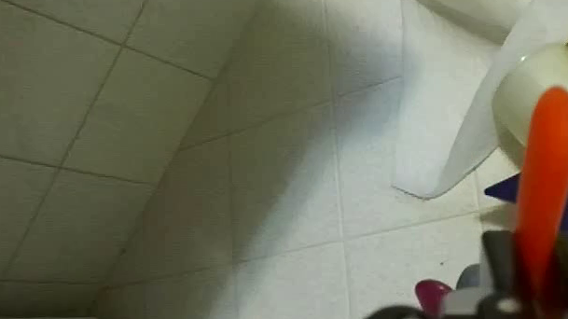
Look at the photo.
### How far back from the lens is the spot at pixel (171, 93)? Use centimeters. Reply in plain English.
The spot at pixel (171, 93) sits 59.6 cm from the camera.

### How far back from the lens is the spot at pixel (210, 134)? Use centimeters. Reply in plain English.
The spot at pixel (210, 134) sits 60.7 cm from the camera.

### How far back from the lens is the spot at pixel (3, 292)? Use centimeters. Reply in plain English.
The spot at pixel (3, 292) sits 60.2 cm from the camera.

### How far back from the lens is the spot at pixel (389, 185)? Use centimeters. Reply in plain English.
The spot at pixel (389, 185) sits 47.6 cm from the camera.

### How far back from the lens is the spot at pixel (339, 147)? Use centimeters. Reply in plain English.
The spot at pixel (339, 147) sits 51.1 cm from the camera.

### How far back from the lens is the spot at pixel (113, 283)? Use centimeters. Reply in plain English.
The spot at pixel (113, 283) sits 65.5 cm from the camera.

